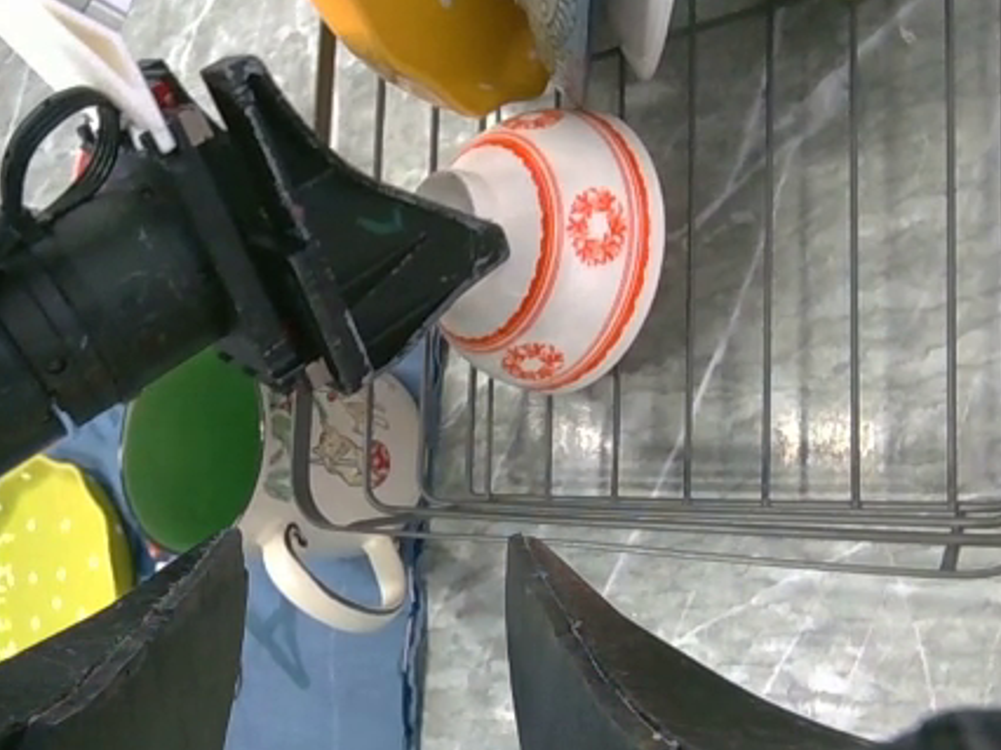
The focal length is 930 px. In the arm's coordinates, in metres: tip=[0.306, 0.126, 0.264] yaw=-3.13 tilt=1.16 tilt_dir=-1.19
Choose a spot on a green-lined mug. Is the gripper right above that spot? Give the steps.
Green-lined mug: at (205, 459)
Where the gripper would land: (833, 573)
Gap right in the image ≈ -0.266 m
Gap up in the image ≈ 0.056 m
Image right, in the arm's axes = (cos(yaw), sin(yaw)) = (cos(-3.13), sin(-3.13)) = (-1.000, -0.012)
Image up, in the arm's axes = (-sin(yaw), cos(yaw)) = (0.012, -1.000)
Move = gap right · image right + gap up · image up = -0.266 · (-1.000, -0.012) + 0.056 · (0.012, -1.000) = (0.267, -0.053) m
Target = tip + move = (0.306, 0.126) + (0.267, -0.053) = (0.573, 0.073) m
Distance to move = √(0.267² + (-0.053)²) = 0.272 m
Lined up (within 0.02 m)? 0.272 ≥ 0.02, so no
